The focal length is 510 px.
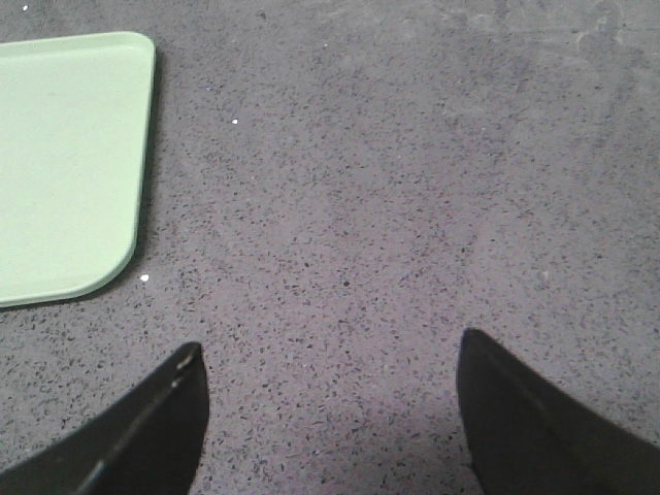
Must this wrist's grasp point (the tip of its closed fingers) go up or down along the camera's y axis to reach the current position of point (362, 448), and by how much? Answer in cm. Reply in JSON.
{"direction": "down", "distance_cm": 6.7}

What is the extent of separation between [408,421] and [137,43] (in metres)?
0.374

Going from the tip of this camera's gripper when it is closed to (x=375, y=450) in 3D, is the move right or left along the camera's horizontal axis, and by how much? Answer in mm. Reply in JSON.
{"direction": "right", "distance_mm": 20}

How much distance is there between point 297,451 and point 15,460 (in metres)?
0.133

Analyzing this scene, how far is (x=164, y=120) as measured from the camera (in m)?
0.386

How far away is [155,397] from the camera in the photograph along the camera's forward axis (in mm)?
87

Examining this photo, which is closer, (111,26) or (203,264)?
(203,264)

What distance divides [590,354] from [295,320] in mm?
154

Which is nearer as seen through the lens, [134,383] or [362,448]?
[362,448]

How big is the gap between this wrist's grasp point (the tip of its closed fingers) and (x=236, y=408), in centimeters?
15.3

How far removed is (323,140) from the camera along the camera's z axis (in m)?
0.367

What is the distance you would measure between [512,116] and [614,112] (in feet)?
0.244

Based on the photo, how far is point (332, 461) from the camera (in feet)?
0.772

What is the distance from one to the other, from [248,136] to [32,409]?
8.54 inches

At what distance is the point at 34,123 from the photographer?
384mm

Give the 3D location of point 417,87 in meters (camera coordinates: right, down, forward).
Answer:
(0.071, -0.117, 0.402)

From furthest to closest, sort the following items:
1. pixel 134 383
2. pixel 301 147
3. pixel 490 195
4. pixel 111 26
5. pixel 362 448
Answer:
pixel 111 26 → pixel 301 147 → pixel 490 195 → pixel 134 383 → pixel 362 448

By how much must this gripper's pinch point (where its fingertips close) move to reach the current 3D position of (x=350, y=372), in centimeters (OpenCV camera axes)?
(0.9, 3.8, 14.4)

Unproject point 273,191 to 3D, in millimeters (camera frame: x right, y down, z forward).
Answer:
(-36, -30, 339)

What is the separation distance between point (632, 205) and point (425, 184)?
0.422ft

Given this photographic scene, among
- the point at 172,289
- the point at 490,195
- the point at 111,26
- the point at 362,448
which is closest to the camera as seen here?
the point at 362,448

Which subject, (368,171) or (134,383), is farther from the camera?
(368,171)

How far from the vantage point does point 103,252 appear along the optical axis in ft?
1.008

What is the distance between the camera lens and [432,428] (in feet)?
0.797

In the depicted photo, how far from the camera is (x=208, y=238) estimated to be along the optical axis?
1.036 ft

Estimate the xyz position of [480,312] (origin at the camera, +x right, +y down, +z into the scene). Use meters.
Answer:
(0.084, 0.042, 0.279)

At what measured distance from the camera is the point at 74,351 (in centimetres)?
27.3
